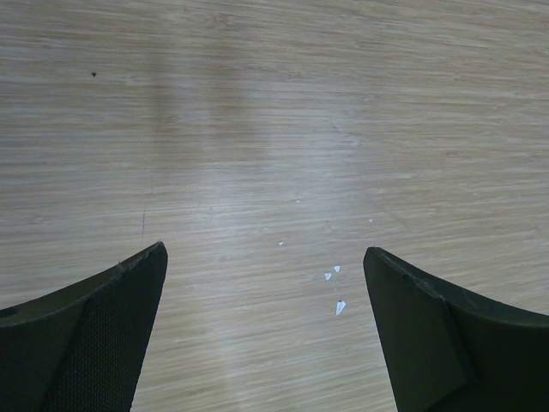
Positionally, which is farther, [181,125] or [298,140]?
[298,140]

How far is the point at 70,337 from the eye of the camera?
0.076m

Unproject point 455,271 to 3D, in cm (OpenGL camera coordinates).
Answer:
(18.7, -6.6, -34.8)

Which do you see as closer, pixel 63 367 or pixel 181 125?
pixel 63 367

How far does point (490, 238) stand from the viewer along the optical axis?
1.131 ft

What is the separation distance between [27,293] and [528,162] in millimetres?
434

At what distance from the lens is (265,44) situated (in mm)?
211

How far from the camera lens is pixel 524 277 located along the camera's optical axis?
1.279 feet

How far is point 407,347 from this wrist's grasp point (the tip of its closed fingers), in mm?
68

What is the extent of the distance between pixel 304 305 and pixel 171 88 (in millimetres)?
209

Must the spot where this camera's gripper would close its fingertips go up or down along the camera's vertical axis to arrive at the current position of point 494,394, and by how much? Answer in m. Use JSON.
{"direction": "down", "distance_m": 0.020}

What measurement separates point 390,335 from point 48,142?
20.8cm

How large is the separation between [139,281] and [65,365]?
0.140 ft

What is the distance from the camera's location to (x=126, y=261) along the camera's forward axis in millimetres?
118

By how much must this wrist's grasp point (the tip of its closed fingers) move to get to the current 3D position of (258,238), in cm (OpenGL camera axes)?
(-1.0, -0.5, -11.4)

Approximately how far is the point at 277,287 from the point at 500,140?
9.39 inches

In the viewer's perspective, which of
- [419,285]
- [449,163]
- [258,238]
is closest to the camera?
[419,285]

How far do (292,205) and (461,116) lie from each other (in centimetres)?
16.1

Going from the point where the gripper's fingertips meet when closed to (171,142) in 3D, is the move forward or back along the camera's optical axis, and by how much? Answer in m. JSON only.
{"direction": "forward", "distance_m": 0.067}

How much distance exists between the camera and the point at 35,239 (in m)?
0.214

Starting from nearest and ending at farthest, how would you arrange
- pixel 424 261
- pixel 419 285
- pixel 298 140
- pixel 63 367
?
1. pixel 63 367
2. pixel 419 285
3. pixel 298 140
4. pixel 424 261

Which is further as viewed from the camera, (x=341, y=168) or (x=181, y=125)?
(x=341, y=168)

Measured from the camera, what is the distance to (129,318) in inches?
4.24

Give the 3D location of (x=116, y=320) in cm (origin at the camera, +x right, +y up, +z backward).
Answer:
(-4.7, -3.3, -9.8)

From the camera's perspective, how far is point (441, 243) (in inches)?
12.84

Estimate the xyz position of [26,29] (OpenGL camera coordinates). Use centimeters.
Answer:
(-13.0, 9.3, -17.4)

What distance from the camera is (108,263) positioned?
0.235 metres
